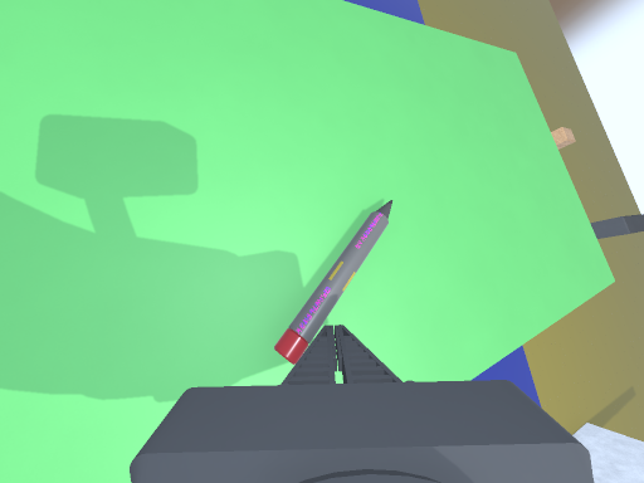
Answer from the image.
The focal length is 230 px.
The distance from the camera to point <8, 10> is 11.9 centimeters.
Point <8, 10> lies at a distance from point <327, 141> of about 18.1 centimeters.
The marker seen at <332, 287> is at a depth of 13.6 centimeters.
The camera depth at point <121, 8> is 14.1 centimeters.
Looking through the camera, point <253, 81> is about 16.5 centimeters away.
